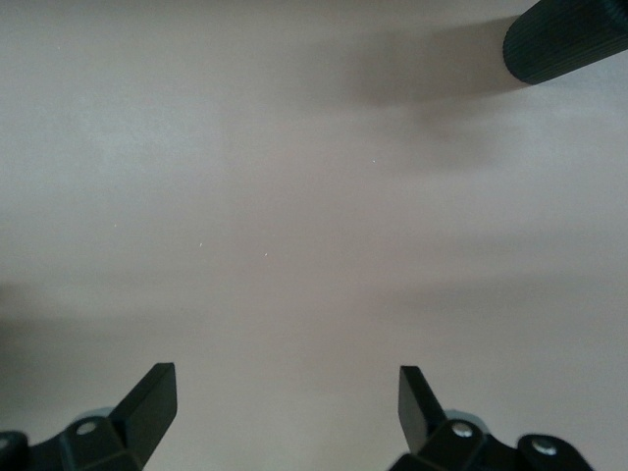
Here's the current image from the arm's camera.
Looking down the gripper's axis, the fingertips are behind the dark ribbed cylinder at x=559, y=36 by 25.2 centimetres.
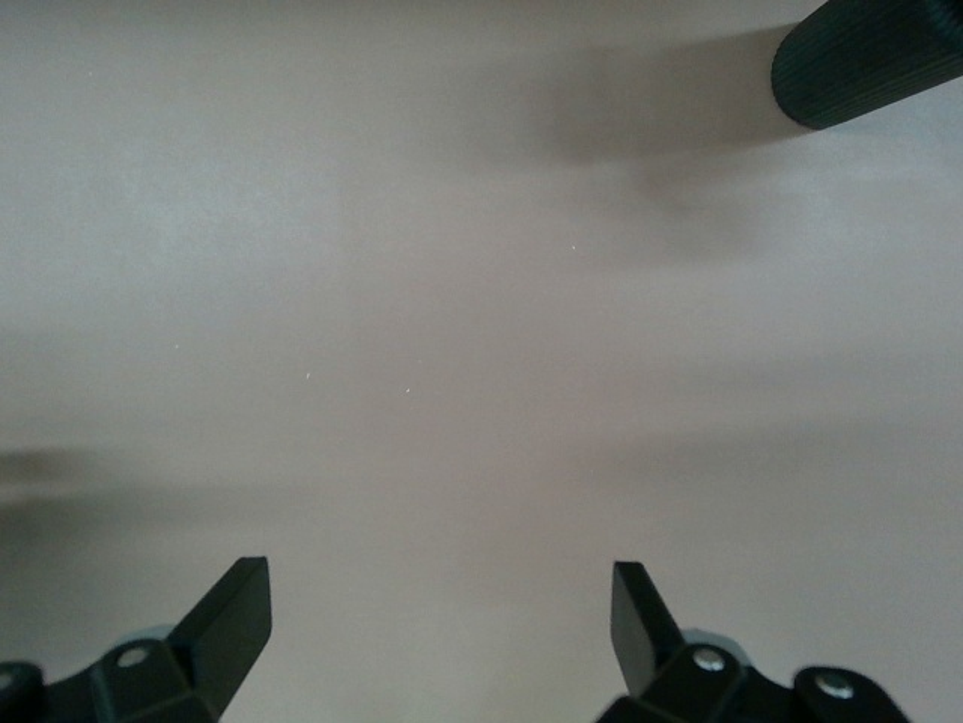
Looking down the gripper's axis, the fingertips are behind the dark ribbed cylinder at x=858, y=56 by 25.2 centimetres.
